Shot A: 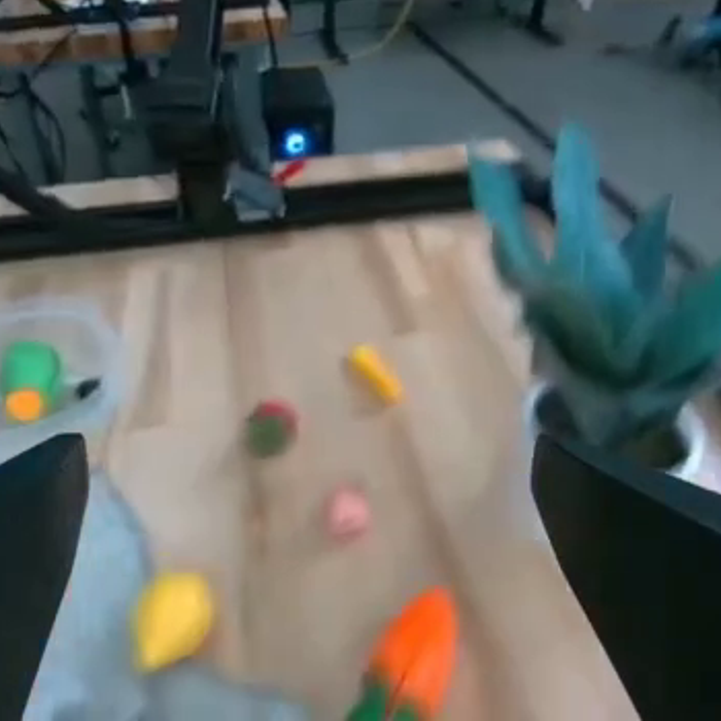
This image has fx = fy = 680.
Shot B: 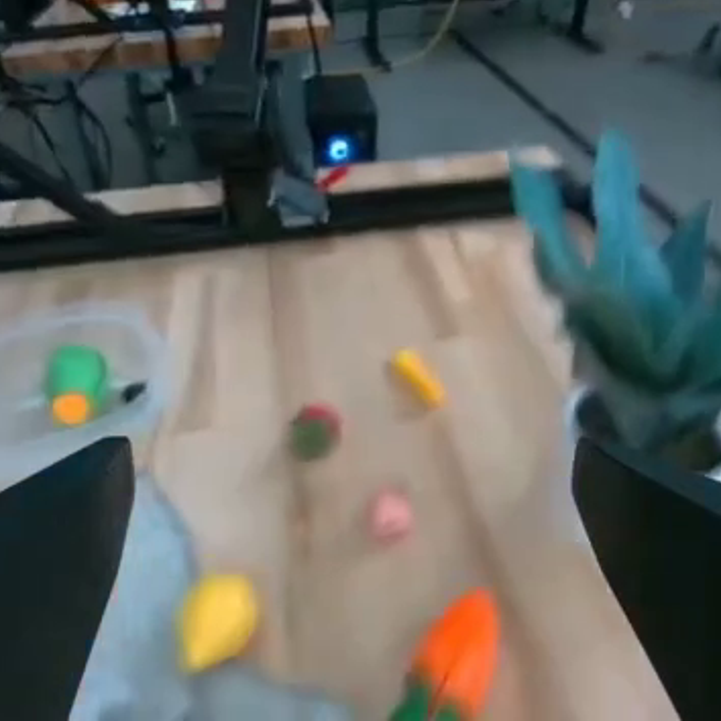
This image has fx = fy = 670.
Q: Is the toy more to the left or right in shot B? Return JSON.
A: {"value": "left"}
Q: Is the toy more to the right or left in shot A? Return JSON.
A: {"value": "left"}
